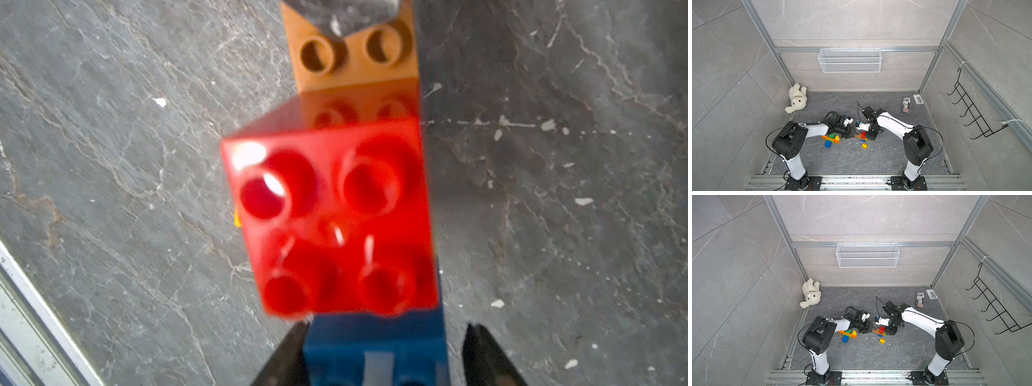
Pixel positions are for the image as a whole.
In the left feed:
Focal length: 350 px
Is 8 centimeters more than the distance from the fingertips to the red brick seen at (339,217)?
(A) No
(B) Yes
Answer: B
